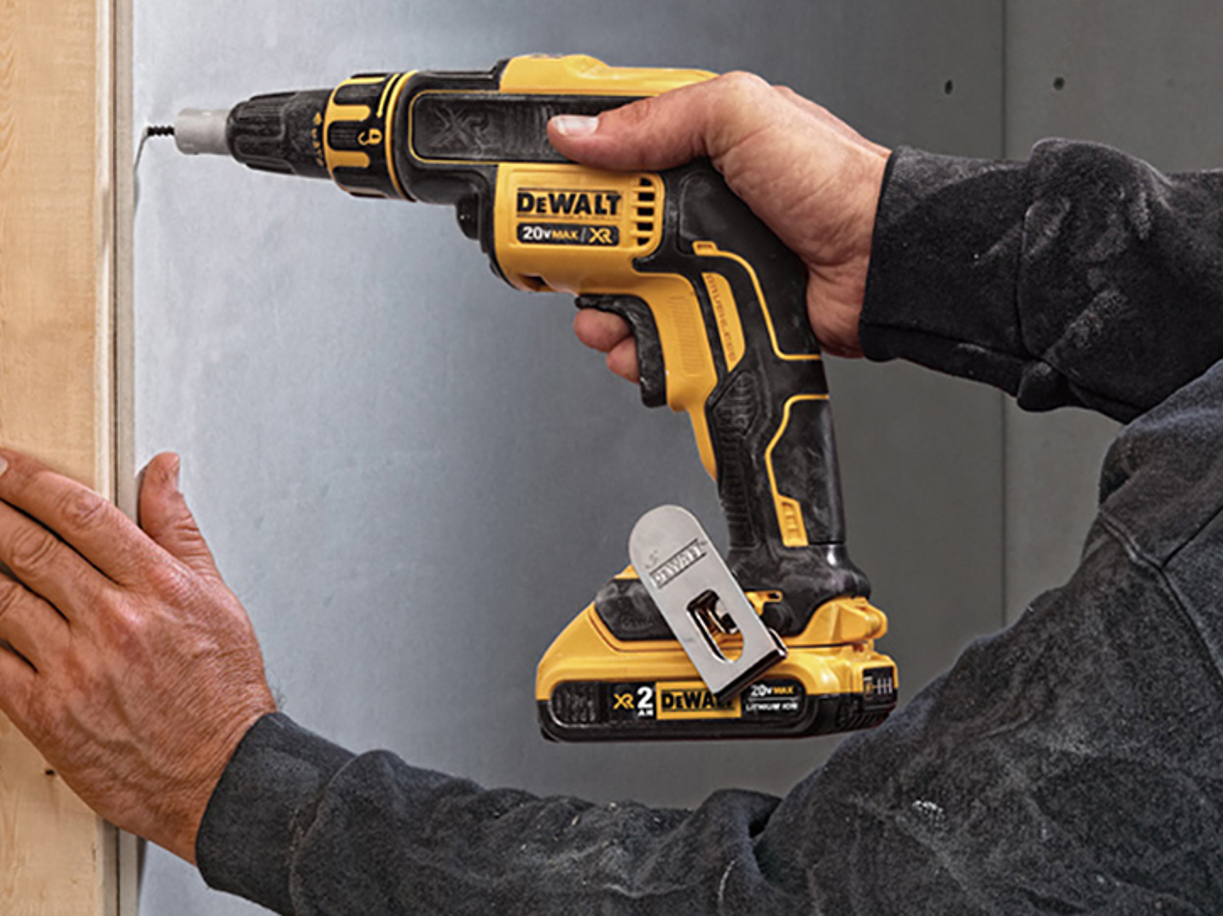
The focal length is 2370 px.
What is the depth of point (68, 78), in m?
0.80
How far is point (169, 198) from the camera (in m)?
0.86
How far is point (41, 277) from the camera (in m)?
0.81
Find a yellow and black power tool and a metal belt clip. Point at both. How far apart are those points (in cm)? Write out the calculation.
Yellow and black power tool: pixel (690, 356), depth: about 83.9 cm
Metal belt clip: pixel (702, 603), depth: about 81.6 cm
Difference in the image plane: about 8.5 cm
Depth difference = 83.9 - 81.6 = 2.3 cm
Distance = sqrt(difference in the image plane^2 + depth difference^2) = sqrt(8.5^2 + 2.3^2) = 8.8 cm
